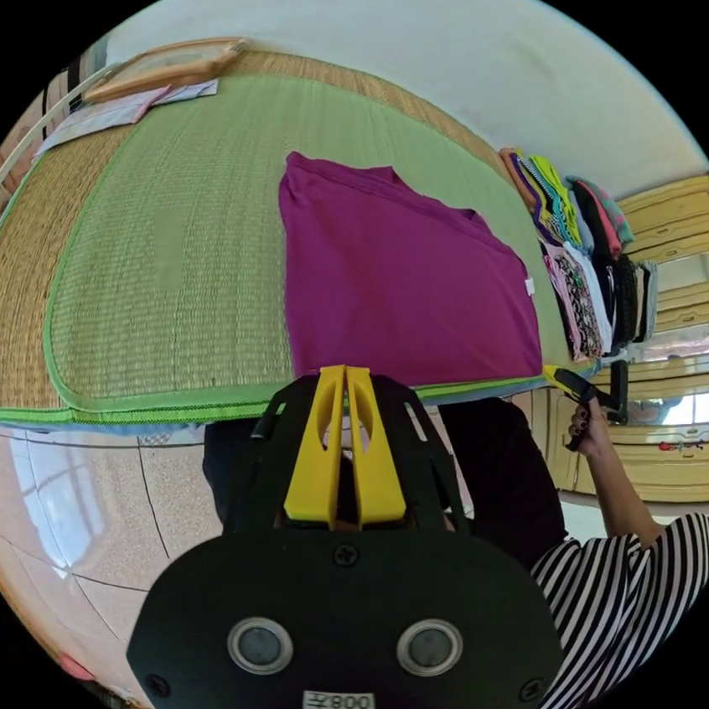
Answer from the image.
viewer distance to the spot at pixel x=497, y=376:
17.0 inches
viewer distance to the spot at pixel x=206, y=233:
10.1 inches
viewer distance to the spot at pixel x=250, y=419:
9.7 inches
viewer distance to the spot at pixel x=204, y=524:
25.4 inches
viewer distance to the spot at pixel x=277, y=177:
12.5 inches
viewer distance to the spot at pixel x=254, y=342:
10.1 inches
